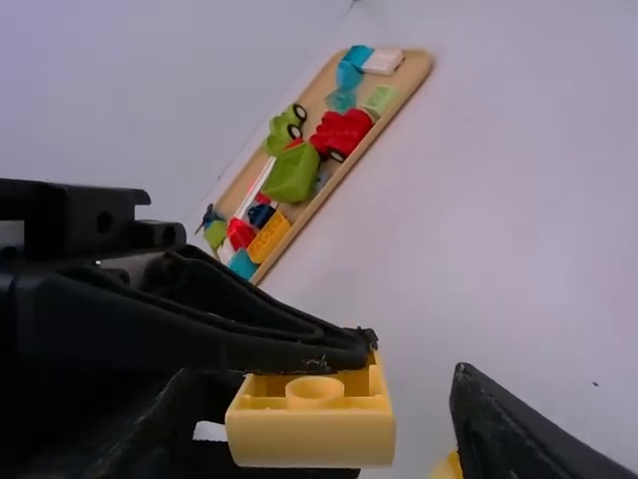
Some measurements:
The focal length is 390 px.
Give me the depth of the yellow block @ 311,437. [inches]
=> around 2.8 in
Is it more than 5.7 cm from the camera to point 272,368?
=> yep
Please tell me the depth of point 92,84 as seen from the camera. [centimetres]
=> around 63.5 cm
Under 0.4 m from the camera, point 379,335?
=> yep
